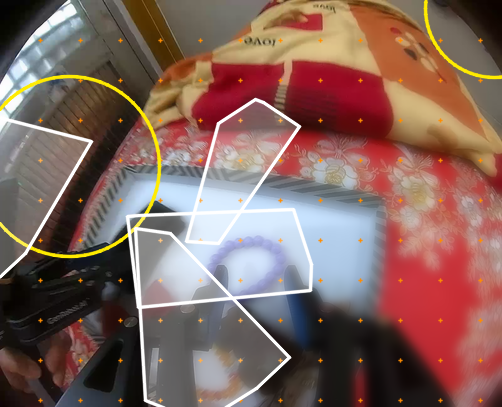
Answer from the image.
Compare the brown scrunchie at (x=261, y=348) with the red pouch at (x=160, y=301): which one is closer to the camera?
the brown scrunchie

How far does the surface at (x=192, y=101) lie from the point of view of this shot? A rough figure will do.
roughly 248 millimeters

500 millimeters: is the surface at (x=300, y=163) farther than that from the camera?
nope

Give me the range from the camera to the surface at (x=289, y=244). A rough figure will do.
roughly 170 millimeters

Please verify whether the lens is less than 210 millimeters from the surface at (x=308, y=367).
yep

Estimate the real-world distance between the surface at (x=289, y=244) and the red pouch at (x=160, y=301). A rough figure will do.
roughly 132 millimeters

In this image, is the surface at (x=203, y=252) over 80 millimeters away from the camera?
yep

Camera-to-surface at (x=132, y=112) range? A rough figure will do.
roughly 435 millimeters

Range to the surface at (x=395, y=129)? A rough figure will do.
roughly 166 millimeters

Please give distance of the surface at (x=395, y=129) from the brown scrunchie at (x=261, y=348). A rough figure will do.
roughly 266 millimeters

